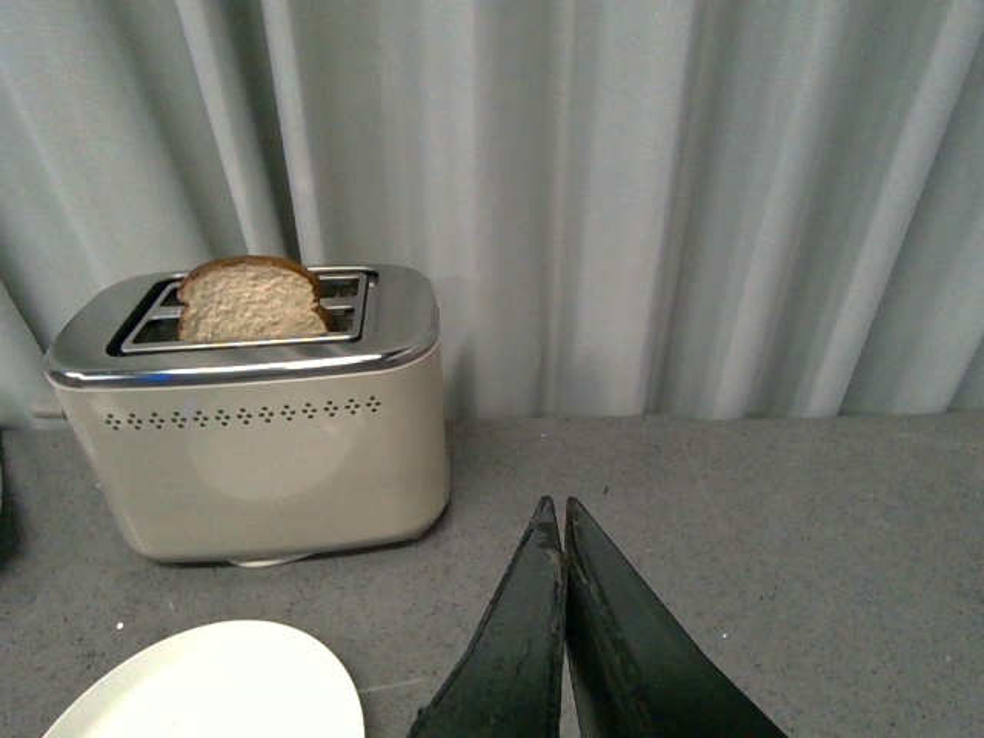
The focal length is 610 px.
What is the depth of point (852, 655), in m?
0.400
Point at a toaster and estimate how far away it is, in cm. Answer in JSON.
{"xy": [243, 452], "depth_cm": 40.2}
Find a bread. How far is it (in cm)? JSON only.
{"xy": [240, 299], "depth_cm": 40.9}
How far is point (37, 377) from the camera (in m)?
0.589
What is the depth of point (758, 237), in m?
0.540
